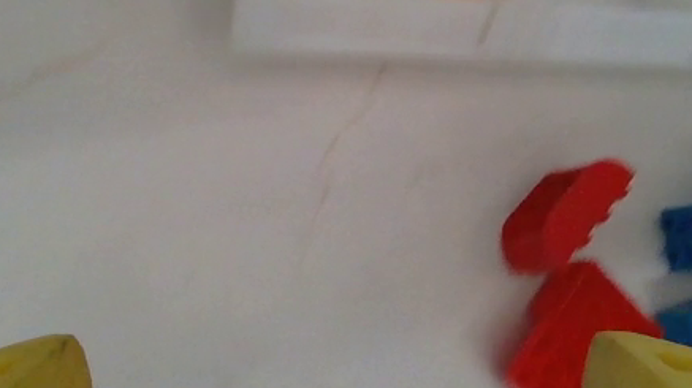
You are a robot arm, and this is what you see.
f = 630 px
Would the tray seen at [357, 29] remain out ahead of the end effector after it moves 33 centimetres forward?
Nope

